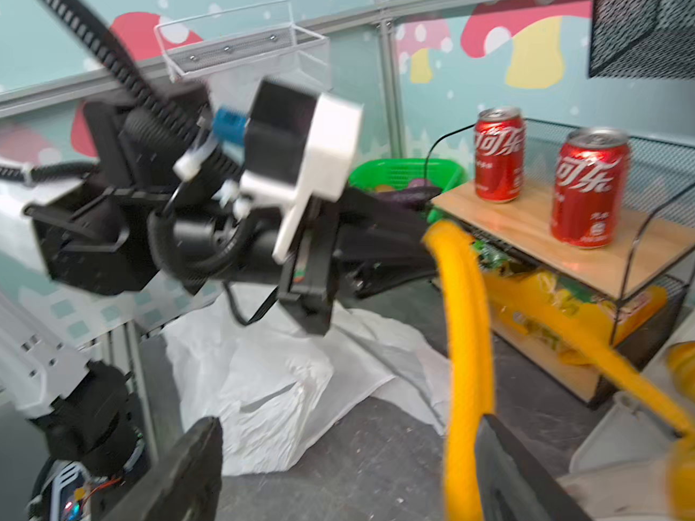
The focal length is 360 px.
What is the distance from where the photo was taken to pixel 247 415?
43.7 cm

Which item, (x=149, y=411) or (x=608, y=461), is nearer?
(x=608, y=461)

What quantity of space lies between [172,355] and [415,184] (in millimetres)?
599

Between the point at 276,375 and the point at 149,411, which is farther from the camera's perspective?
the point at 149,411

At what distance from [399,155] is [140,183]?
819 millimetres

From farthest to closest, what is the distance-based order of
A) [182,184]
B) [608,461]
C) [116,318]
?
[116,318], [608,461], [182,184]

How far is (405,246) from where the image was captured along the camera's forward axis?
0.21 metres

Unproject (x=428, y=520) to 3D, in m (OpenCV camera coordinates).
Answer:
(0.085, 0.252, 0.391)

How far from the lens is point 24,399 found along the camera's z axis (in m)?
0.39

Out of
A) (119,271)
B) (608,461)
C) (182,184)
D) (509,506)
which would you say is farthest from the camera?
(608,461)

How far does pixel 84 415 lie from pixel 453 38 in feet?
2.69

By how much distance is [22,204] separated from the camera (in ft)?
0.82

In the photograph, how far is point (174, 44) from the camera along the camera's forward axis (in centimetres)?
61.2

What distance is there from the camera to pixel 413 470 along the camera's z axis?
43.2 centimetres

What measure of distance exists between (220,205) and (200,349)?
1.288 feet

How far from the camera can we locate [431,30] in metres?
0.73

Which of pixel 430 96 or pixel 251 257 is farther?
pixel 430 96

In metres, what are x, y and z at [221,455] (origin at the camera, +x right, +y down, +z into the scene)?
(-0.027, 0.039, 0.080)

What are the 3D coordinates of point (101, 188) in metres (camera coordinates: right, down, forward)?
(-0.191, -0.053, 0.277)

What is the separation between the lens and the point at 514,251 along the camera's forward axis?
0.45 m

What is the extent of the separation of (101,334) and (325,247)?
735 mm

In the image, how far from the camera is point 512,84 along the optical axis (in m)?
0.64

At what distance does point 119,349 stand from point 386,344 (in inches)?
20.58
